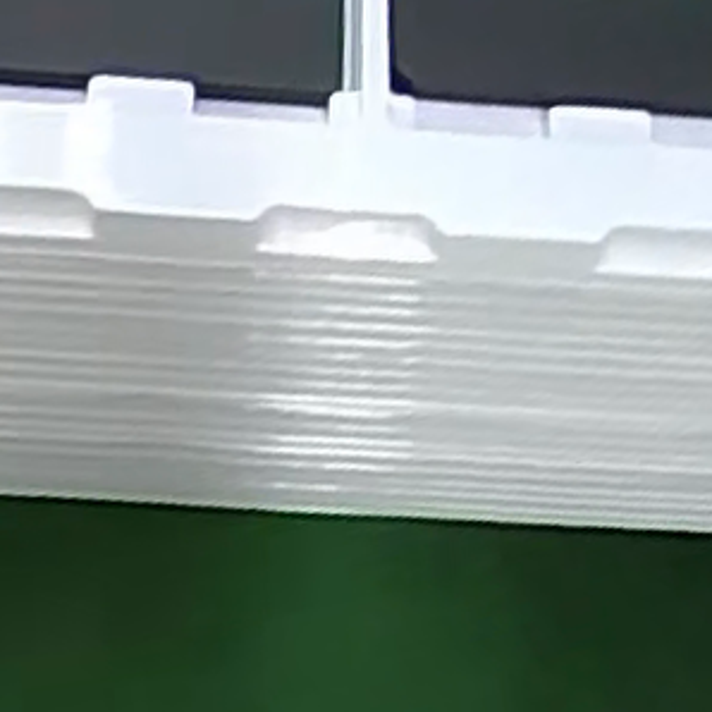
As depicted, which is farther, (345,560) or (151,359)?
(345,560)

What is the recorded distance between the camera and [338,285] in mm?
339

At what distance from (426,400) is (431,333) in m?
0.026

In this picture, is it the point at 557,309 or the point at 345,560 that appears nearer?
the point at 557,309

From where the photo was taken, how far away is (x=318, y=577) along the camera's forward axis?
1.320 feet

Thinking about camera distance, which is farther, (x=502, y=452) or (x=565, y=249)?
(x=502, y=452)

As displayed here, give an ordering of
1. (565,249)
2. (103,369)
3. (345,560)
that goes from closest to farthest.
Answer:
(565,249) < (103,369) < (345,560)

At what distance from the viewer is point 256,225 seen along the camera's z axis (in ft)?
1.072

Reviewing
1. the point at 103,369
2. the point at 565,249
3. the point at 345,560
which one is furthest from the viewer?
the point at 345,560

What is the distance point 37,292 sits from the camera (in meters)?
0.340

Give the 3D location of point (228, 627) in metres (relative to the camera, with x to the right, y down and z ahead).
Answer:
(-0.031, 0.067, 0.391)

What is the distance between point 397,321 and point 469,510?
8.2 cm

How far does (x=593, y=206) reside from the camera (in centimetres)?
33.4

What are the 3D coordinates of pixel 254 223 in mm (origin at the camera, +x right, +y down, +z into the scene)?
(-21, -27, 326)

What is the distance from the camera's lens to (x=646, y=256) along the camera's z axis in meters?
0.334

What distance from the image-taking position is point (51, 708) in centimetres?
37.7

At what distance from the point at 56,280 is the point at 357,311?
0.210 feet

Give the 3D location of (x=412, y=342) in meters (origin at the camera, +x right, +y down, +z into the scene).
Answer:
(0.012, -0.003, 0.357)

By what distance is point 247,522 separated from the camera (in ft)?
1.350

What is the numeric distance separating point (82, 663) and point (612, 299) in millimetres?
153

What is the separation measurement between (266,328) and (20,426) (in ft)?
0.236

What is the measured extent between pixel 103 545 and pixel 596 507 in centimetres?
12.6

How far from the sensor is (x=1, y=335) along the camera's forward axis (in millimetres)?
353
